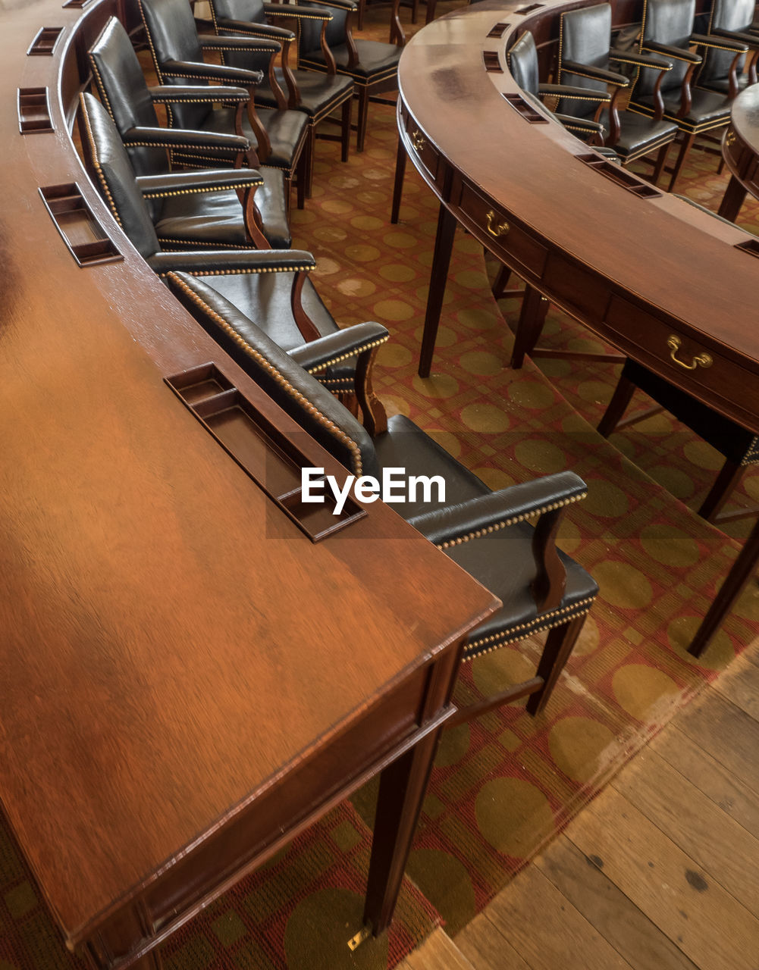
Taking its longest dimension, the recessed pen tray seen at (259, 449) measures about 0.4 m.
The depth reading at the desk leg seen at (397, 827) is 1.7 m.
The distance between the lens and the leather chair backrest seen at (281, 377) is 1.7 m.
